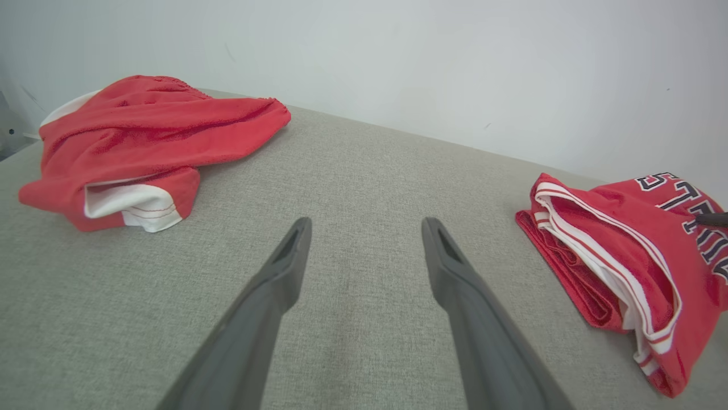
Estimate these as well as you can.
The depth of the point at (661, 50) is 547 millimetres.
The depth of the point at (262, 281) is 77 millimetres.
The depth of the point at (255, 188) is 245 millimetres.
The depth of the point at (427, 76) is 576 millimetres.
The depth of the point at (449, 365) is 172 millimetres.
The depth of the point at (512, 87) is 593 millimetres.
